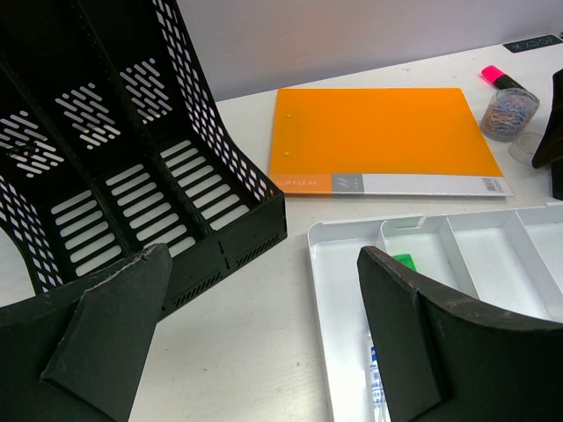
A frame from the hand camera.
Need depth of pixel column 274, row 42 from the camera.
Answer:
~21.9 in
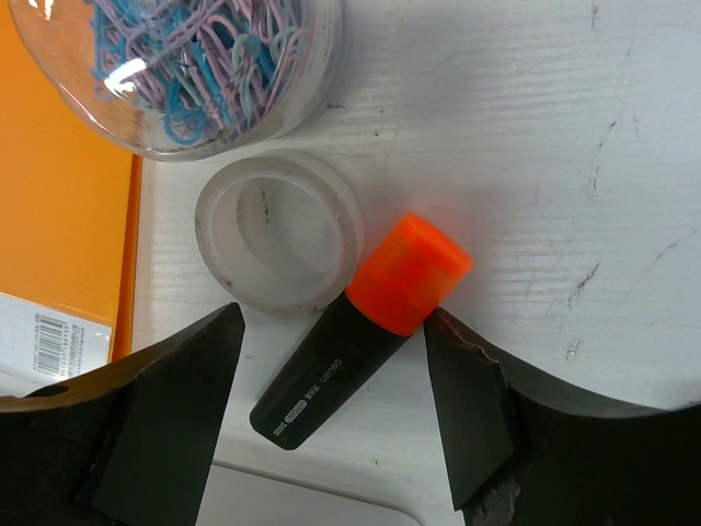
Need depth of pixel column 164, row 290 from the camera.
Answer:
~6.4 in
